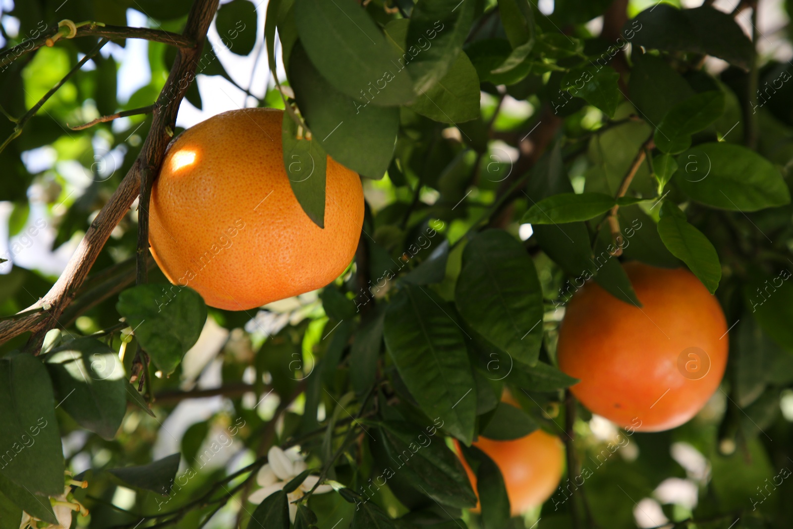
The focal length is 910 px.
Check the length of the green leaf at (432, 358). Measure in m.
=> Approximately 0.089 m.
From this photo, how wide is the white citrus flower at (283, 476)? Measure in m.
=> Approximately 0.041 m.
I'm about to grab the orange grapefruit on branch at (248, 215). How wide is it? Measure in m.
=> Approximately 0.102 m.
